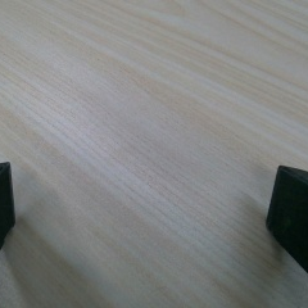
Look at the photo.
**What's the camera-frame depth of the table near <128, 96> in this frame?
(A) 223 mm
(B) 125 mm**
B

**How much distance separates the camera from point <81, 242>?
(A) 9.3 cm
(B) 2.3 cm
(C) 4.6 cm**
A

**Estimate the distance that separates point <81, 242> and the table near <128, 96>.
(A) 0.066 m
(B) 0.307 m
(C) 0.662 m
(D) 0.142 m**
A

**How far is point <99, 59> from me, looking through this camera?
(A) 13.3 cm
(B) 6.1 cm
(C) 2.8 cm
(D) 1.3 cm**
A

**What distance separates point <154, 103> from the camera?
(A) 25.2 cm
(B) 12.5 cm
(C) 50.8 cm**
B

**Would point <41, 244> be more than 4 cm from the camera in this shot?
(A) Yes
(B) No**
A

